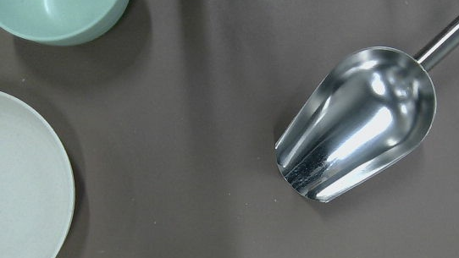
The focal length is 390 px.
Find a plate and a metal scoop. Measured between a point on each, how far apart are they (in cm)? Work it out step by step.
Plate: at (24, 199), depth ≈ 37.2 cm
Metal scoop: at (361, 134), depth ≈ 34.6 cm
Offset across the image ≈ 31.9 cm
Depth offset = 37.2 − 34.6 = 2.6 cm
Straight-line distance = √(offset across the image² + depth offset²) = √(31.9² + 2.6²) = 32.0 cm
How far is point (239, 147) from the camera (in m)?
0.372
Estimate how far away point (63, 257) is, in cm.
37.2
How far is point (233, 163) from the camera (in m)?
0.371
